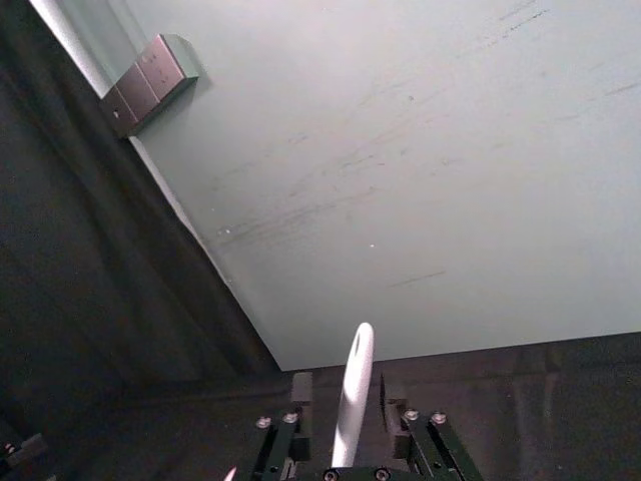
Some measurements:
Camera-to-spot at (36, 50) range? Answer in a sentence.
In camera coordinates, the spot at (36, 50) has a depth of 82.9 centimeters.

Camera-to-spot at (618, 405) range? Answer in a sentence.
The spot at (618, 405) sits 27.4 centimeters from the camera.

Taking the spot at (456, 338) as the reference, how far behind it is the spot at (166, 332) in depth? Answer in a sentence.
The extra depth of the spot at (166, 332) over the spot at (456, 338) is 16.6 centimeters.

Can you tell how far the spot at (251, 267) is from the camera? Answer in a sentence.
The camera sees the spot at (251, 267) at a depth of 93.6 centimeters.

